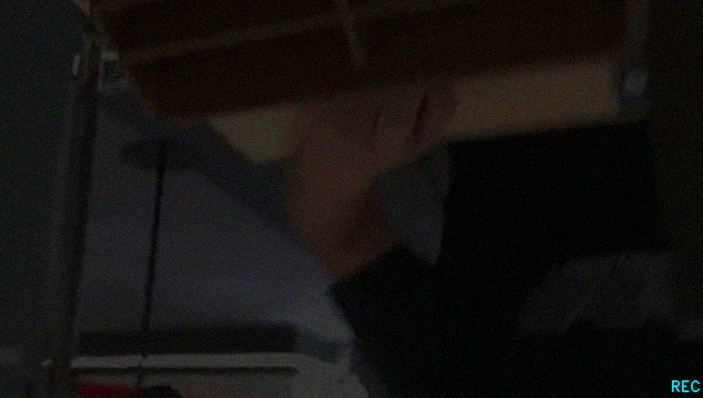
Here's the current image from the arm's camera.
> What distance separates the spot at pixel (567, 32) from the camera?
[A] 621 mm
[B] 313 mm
[B]
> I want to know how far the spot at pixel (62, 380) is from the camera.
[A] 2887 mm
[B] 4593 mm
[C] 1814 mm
[C]
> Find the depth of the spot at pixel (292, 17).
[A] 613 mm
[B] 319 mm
[B]
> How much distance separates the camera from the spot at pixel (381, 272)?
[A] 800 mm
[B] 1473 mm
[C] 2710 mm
[A]
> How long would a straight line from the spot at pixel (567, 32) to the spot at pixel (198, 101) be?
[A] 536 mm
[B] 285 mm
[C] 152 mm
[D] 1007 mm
[C]
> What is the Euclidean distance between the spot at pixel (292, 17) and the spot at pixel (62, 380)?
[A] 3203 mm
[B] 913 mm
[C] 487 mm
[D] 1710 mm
[D]
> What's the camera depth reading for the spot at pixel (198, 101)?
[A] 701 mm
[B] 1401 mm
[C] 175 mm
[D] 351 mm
[D]
